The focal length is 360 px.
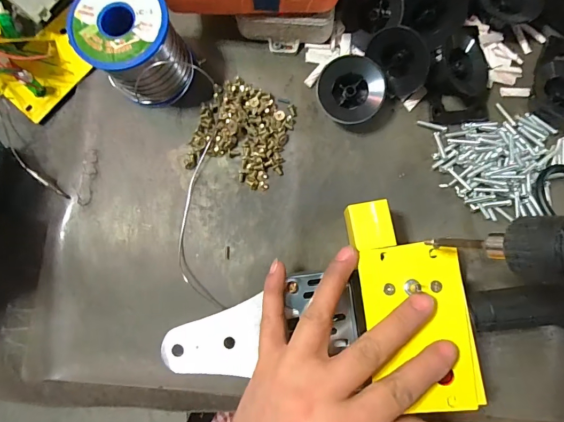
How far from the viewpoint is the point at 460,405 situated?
0.211m

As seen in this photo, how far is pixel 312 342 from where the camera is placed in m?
0.212

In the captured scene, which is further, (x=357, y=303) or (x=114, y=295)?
(x=114, y=295)

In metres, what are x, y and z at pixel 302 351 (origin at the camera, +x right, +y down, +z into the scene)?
(0.012, 0.081, 0.211)

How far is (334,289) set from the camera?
219 mm

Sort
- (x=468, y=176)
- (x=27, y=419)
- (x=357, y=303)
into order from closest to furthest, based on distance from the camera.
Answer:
(x=357, y=303) < (x=468, y=176) < (x=27, y=419)

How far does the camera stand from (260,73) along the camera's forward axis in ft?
0.951

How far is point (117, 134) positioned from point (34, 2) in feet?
0.390

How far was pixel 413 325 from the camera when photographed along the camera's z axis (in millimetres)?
206

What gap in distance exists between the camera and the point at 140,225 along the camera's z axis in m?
0.275

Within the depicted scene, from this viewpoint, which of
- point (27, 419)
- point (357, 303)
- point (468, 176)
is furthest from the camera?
point (27, 419)

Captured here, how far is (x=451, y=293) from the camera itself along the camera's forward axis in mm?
220

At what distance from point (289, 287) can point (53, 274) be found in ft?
0.577

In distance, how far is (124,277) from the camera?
27.3 centimetres

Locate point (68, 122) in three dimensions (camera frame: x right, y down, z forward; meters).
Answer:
(-0.173, -0.072, 0.293)

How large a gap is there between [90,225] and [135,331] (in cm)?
8.6

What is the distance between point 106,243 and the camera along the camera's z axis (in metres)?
0.275

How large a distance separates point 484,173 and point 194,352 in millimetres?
243

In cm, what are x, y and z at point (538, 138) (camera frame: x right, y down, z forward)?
(19.3, -5.5, 27.0)

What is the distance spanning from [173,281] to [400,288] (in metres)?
0.160

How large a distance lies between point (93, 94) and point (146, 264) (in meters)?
0.146

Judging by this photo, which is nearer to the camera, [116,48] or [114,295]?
[116,48]
